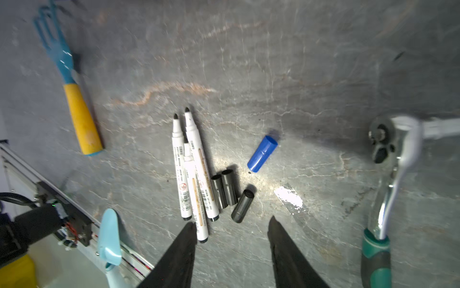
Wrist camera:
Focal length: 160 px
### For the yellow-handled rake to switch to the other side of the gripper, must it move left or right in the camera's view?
right

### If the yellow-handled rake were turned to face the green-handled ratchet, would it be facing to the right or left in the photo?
right

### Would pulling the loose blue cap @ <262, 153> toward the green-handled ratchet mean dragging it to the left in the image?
no

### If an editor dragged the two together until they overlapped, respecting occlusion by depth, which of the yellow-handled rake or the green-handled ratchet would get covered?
the yellow-handled rake

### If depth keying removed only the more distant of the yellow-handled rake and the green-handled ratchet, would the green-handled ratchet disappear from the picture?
no

